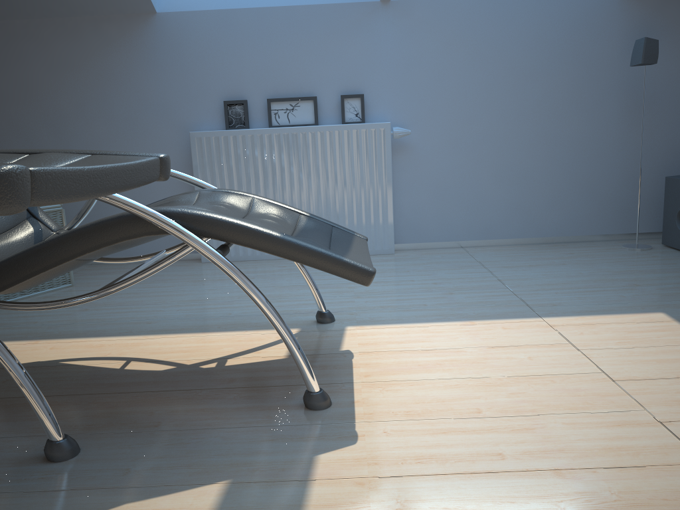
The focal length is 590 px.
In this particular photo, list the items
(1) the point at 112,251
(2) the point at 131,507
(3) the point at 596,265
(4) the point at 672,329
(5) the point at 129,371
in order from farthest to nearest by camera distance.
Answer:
(3) the point at 596,265 > (4) the point at 672,329 > (5) the point at 129,371 > (1) the point at 112,251 > (2) the point at 131,507

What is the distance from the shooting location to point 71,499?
1.22 metres

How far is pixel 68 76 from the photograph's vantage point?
357 cm

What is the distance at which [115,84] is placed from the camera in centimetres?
358

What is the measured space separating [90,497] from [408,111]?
2907 mm

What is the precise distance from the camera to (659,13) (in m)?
3.49

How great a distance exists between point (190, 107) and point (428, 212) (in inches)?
63.4

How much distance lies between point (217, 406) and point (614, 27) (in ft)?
10.7

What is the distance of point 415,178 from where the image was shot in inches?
145

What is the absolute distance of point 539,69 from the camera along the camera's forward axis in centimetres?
355

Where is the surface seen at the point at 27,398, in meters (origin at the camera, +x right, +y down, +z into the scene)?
(-0.72, 0.33, 1.36)

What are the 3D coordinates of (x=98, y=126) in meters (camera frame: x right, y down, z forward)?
(-1.49, -0.79, 3.62)

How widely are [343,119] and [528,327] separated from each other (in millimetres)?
1897

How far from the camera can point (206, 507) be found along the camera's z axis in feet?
3.83

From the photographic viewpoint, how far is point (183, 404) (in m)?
1.64

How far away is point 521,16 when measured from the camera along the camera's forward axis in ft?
11.5

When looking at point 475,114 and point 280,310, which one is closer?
point 280,310

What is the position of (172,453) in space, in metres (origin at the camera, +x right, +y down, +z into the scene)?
(-0.39, 0.47, 1.38)

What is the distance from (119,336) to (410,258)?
5.82 feet

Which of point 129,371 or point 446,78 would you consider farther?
point 446,78

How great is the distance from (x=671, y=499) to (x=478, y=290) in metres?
1.60

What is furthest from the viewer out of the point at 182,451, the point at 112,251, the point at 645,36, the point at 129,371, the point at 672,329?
the point at 645,36

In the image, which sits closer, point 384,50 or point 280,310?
point 280,310
